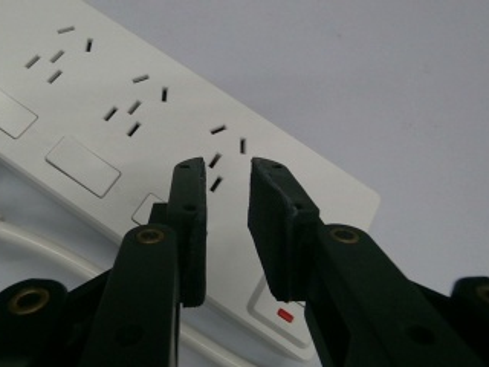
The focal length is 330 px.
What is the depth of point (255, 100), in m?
0.189
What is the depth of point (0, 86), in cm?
14.2
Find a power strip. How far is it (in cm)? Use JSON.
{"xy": [81, 106], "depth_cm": 14.6}
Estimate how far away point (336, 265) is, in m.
0.065
